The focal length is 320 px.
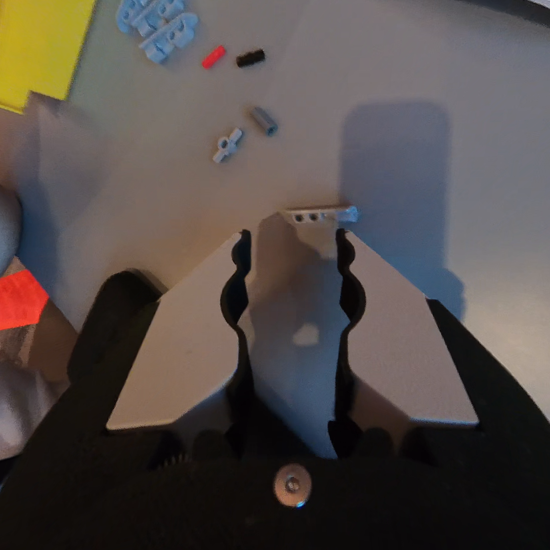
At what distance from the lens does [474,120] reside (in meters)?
0.13

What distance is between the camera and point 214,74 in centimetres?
18.9

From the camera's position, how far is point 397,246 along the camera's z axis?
0.15 m

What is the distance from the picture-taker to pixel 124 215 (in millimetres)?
235

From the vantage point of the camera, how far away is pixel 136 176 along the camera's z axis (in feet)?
0.74

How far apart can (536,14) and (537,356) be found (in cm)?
13.4

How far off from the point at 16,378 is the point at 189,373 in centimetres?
30.5

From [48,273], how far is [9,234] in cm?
4.5

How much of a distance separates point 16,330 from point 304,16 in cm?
212.4

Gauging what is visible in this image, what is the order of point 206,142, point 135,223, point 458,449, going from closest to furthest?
point 458,449 → point 206,142 → point 135,223

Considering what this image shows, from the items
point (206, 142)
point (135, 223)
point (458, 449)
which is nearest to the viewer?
point (458, 449)

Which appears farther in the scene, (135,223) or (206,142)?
(135,223)

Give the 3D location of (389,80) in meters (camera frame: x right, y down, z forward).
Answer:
(0.054, -0.090, 0.141)

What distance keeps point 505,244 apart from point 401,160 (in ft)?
0.19

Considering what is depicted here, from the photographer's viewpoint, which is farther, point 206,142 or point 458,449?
point 206,142

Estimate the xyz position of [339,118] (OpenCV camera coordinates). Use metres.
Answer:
(0.033, -0.078, 0.154)

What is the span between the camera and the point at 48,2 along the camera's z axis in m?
0.21

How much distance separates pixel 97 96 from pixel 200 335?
0.788 feet

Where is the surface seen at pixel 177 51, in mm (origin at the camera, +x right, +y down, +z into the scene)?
(-60, -141, 201)

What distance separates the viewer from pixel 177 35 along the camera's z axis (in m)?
0.19

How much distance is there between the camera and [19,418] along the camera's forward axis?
261mm

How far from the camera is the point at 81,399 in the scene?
0.07 meters
